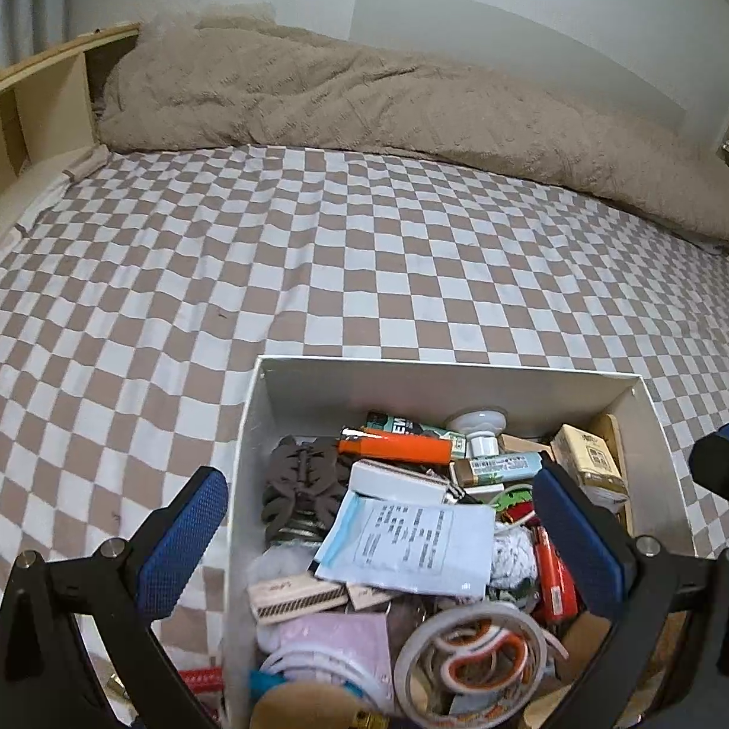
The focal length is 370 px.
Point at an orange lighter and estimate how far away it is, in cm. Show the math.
Pixel: (395, 447)
Endpoints: (338, 439), (452, 453)
Apparent size = sqrt((452 - 338)**2 + (453 - 439)**2) = 115 px
Physical size ~ 8.4 cm
Depth = focal length * physical size / apparent size = 370 * 8.4 / 115 = 27.0 cm
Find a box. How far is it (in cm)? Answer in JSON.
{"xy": [651, 432], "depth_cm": 23.7}
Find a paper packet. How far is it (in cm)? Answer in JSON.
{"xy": [410, 543], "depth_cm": 18.9}
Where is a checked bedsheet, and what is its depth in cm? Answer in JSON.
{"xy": [322, 254], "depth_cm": 44.3}
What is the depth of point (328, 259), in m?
0.439
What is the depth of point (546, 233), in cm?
57.6
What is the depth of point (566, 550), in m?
0.081
